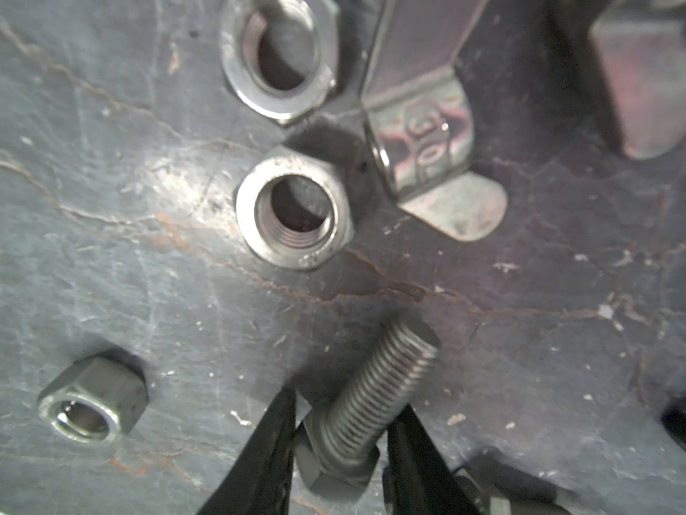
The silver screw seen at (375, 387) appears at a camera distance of 3.0 in.
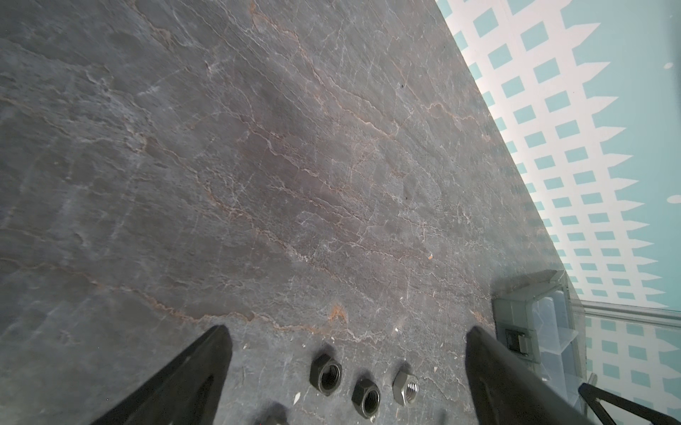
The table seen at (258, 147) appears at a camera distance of 6.9 in.
